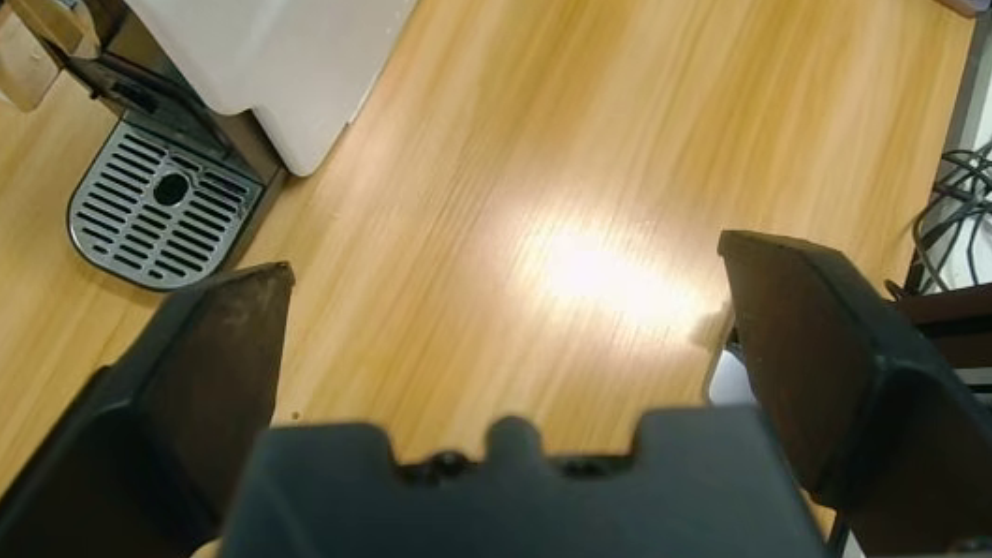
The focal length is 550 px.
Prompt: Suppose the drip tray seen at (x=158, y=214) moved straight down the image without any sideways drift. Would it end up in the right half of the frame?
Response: No

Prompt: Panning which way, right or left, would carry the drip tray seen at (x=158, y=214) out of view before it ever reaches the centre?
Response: Right

